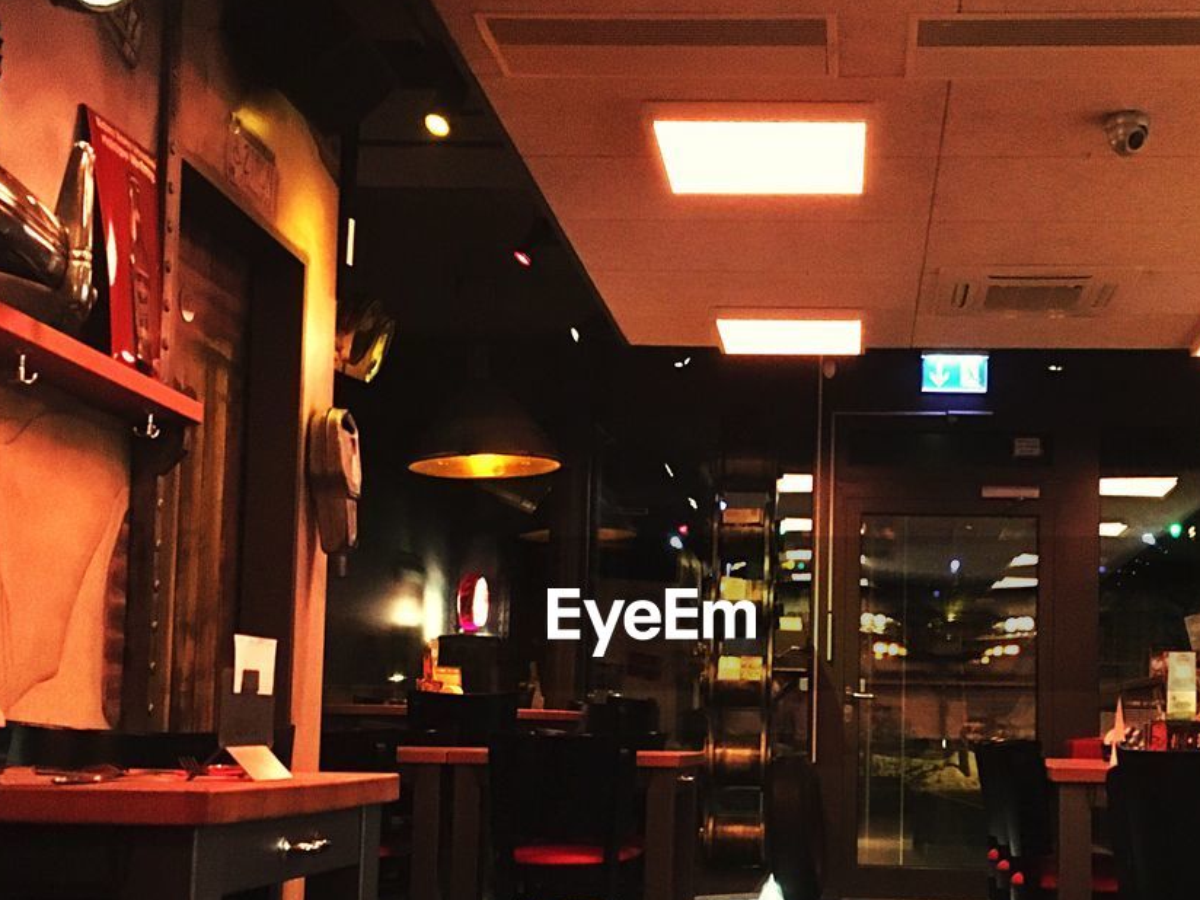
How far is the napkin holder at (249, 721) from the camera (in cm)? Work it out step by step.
Endpoints: (248, 670), (274, 781)
Physical span: about 16.4 cm
Span in the image = sqrt((274 - 248)^2 + (781 - 670)^2) = 114 px
Focal length: about 1460 px
Depth = focal length * physical span / span in the image = 1460 * 16.4 / 114 = 210.0 cm
